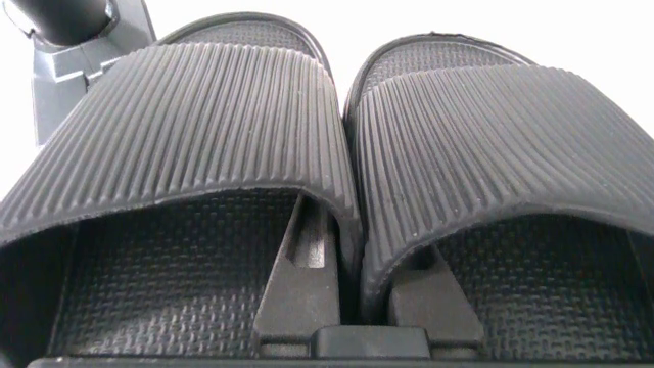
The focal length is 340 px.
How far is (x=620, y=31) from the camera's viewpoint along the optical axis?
0.325 metres

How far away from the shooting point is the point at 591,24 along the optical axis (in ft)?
1.095

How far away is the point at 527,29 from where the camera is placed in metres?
0.345

